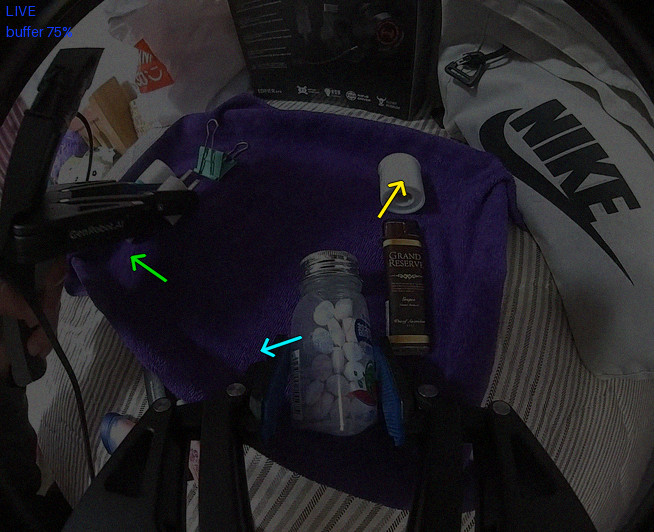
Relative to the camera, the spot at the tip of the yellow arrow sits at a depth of 13.9 centimeters.
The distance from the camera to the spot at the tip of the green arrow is 17.1 centimeters.
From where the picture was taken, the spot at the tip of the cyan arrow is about 13.1 centimeters away.
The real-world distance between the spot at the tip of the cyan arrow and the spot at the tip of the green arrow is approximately 15.6 centimeters.
